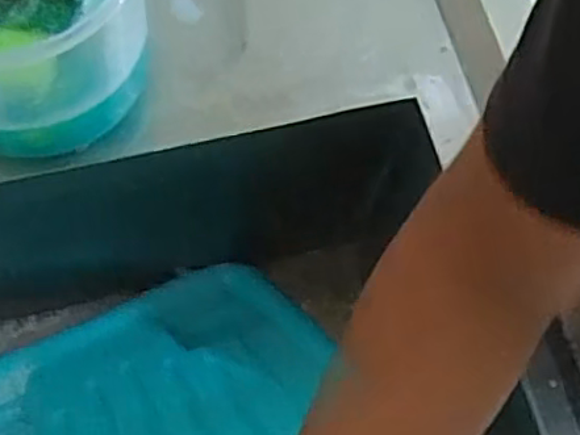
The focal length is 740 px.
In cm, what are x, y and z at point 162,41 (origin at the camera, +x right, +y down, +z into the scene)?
(-9.3, -12.8, 54.7)

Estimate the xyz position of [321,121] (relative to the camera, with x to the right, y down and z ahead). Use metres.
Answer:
(0.023, -0.069, 0.548)

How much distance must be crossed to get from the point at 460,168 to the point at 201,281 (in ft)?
1.363

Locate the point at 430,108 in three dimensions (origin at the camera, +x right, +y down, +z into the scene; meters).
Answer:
(0.100, -0.077, 0.543)

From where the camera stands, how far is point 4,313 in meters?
0.726

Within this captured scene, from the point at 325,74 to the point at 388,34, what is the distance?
6.0 cm

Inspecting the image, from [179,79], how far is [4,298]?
31.9cm

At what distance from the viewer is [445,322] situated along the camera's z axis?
13.54 inches

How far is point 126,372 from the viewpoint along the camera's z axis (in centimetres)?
64.0

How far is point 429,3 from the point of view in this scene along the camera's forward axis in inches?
22.80

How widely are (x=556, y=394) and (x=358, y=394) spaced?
0.610 ft

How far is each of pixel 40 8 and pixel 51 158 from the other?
95 mm

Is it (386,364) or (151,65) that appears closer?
(386,364)

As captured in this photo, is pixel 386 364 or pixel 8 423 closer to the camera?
pixel 386 364

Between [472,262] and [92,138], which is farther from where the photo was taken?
[92,138]

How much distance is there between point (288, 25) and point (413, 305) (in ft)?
0.999

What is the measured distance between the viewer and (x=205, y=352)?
632 mm

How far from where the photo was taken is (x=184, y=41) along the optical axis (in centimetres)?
55.2

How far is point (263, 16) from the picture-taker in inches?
22.67

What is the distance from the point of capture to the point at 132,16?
17.34 inches

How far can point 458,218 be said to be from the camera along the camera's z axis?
1.114ft

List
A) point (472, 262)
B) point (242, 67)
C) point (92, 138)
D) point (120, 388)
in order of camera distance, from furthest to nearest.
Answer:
point (120, 388) > point (242, 67) > point (92, 138) > point (472, 262)

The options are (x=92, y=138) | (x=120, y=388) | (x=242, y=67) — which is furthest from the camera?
(x=120, y=388)
